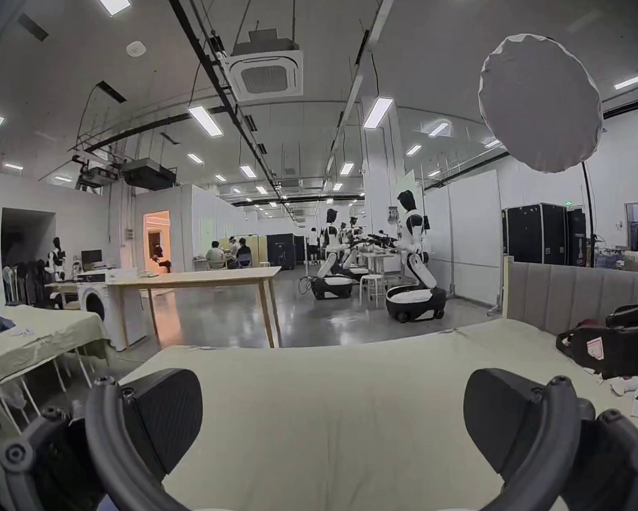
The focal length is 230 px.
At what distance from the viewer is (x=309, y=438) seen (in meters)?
0.491

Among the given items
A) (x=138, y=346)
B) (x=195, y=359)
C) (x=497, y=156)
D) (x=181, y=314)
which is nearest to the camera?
(x=195, y=359)

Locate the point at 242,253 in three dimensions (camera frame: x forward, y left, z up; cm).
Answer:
(632.6, 213.8, 5.9)

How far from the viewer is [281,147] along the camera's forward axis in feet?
26.838

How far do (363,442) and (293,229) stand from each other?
25.110 ft

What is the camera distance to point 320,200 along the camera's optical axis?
7953 millimetres

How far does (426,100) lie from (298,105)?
3.693 m

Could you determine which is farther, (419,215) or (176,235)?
(176,235)

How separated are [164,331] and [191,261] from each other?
4.154 m

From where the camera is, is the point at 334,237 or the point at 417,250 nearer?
the point at 417,250

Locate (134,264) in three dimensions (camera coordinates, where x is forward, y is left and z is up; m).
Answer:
(6.102, 6.054, -0.289)

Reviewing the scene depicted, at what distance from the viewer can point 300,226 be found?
26.334 feet

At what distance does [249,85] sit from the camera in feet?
8.540

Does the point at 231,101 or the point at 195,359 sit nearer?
the point at 195,359

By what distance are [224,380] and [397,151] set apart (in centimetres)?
649.8

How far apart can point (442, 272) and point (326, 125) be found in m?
5.988

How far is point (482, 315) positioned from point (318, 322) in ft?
6.794

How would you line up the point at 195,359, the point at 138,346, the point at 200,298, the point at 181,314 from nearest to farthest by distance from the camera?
the point at 195,359
the point at 138,346
the point at 181,314
the point at 200,298

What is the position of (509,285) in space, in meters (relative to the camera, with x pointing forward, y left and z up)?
(1.064, -1.122, -0.179)

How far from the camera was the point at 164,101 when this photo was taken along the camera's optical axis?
4009mm

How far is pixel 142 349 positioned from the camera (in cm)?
190.1

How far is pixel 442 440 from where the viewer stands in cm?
40.1

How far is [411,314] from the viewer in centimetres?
244.2
